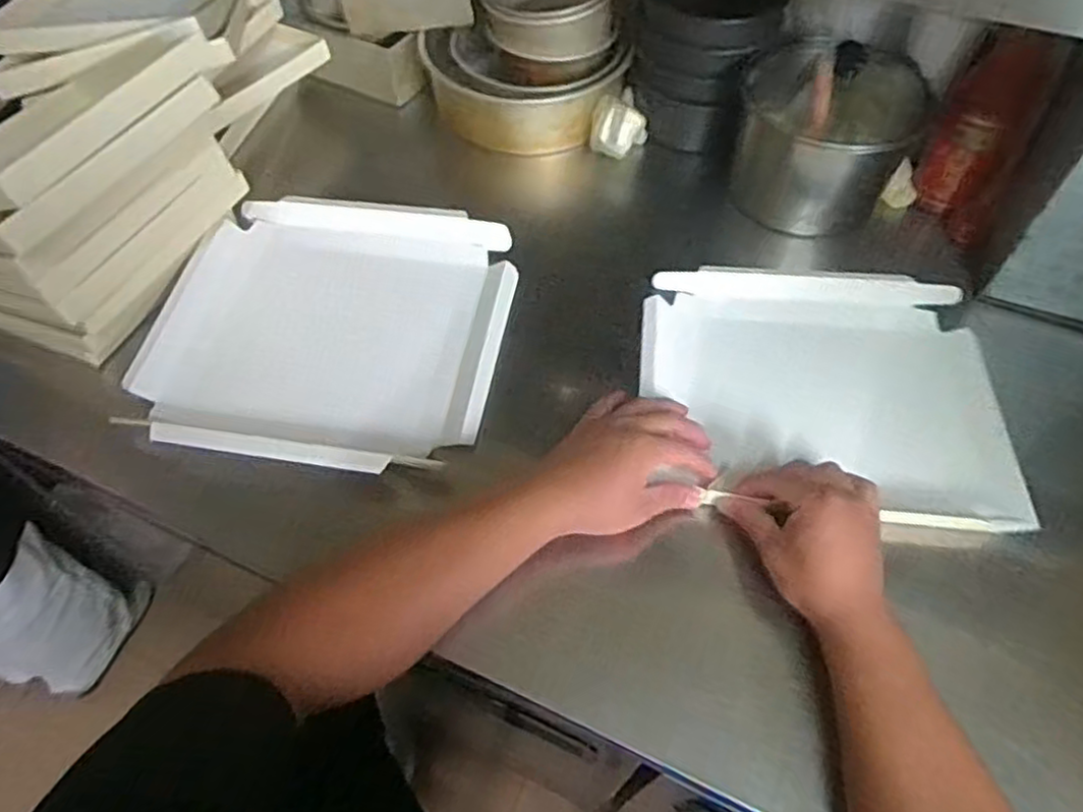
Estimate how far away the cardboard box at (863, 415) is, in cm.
66.4
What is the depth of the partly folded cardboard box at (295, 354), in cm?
70.7
